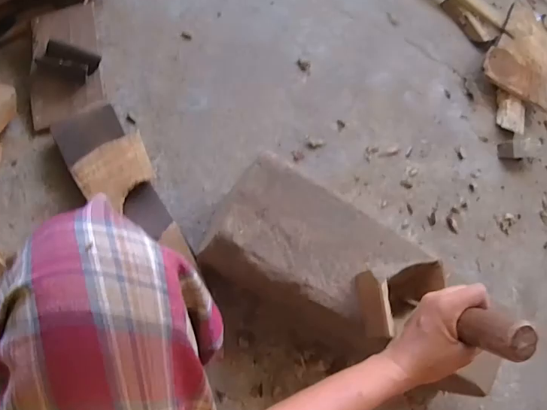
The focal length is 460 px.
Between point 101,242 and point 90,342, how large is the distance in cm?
4.7

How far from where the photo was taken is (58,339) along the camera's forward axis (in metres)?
0.185

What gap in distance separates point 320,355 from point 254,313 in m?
0.121

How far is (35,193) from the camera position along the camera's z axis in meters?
0.630

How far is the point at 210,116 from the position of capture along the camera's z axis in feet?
2.431

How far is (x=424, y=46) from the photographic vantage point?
94.0 centimetres

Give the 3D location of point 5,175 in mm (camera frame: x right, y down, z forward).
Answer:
(-410, -66, 617)

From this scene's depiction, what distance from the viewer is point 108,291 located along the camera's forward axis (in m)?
0.197

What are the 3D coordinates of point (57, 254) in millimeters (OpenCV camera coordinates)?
(-102, 18, 198)

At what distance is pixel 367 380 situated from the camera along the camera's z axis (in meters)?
0.371

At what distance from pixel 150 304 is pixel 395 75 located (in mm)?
792

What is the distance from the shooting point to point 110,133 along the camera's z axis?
0.646 meters

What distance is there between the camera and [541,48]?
1026 mm

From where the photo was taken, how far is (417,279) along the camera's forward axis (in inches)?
21.58

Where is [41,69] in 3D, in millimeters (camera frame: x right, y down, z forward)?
(-370, -228, 644)
